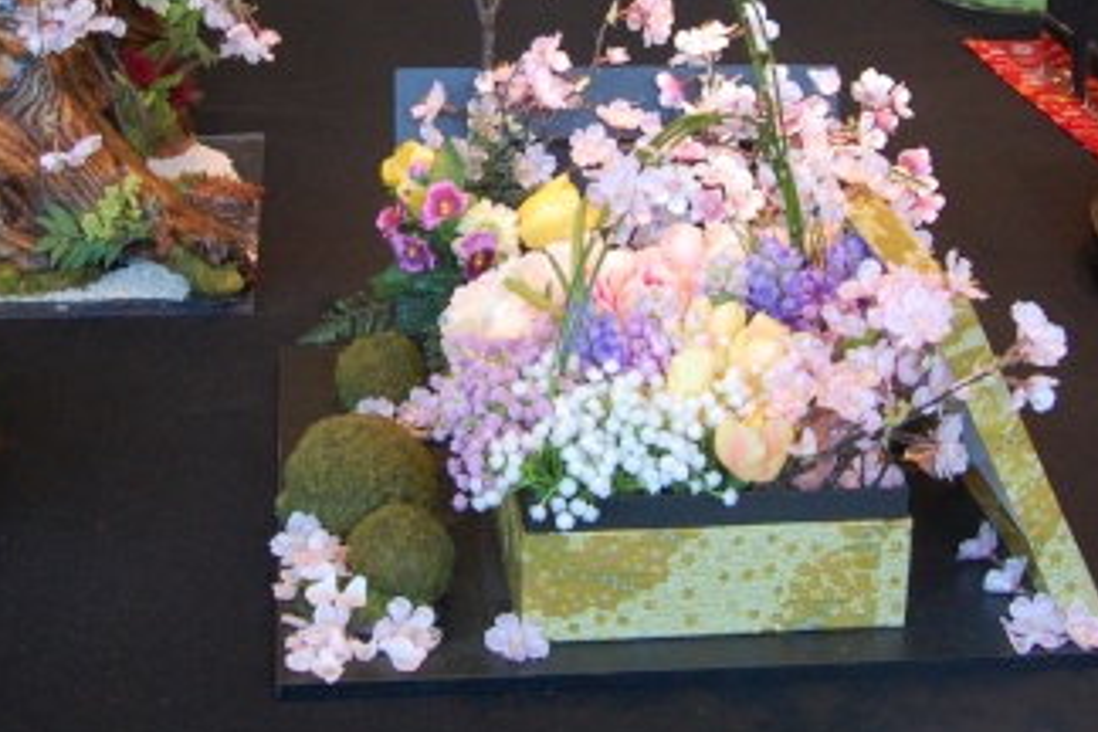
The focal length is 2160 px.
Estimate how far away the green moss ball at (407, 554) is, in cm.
128.6
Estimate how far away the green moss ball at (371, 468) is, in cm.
136.1
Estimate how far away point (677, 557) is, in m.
1.263
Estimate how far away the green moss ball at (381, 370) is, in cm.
150.1
